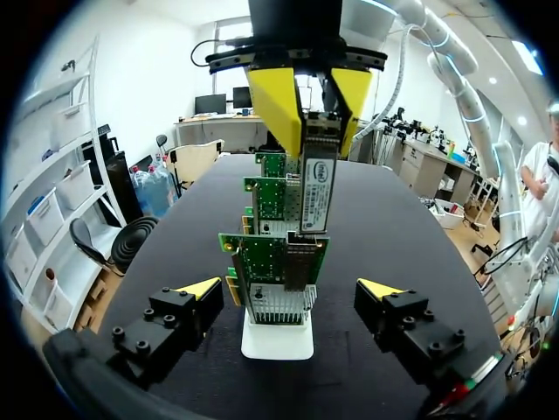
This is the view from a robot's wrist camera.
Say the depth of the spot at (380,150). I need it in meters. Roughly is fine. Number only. 2.29
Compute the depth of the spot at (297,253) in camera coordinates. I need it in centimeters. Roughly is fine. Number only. 10
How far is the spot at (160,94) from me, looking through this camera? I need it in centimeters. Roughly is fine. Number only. 165
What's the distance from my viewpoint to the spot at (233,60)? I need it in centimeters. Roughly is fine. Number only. 10
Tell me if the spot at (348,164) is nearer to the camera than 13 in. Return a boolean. False
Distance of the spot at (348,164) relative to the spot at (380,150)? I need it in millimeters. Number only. 2085
